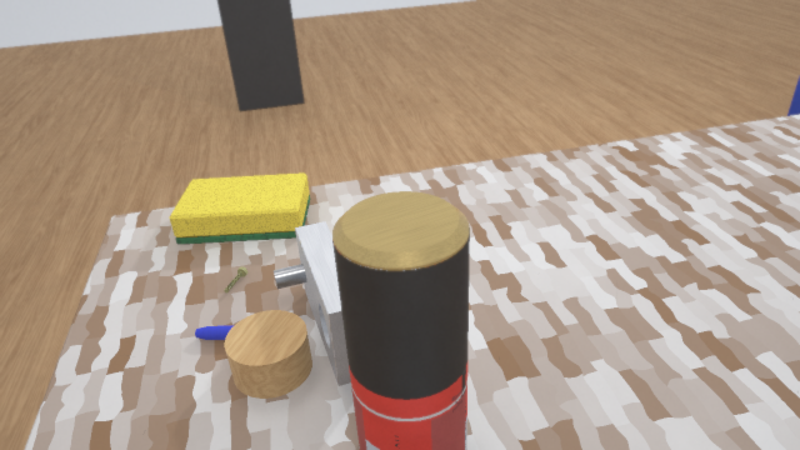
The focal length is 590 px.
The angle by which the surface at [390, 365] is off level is 90 degrees.
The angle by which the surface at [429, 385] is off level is 90 degrees.
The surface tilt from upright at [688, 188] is 90 degrees.
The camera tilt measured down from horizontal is 31 degrees.
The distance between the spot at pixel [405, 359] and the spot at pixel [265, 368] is 119 mm.
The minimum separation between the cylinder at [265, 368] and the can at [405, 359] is 51 mm.
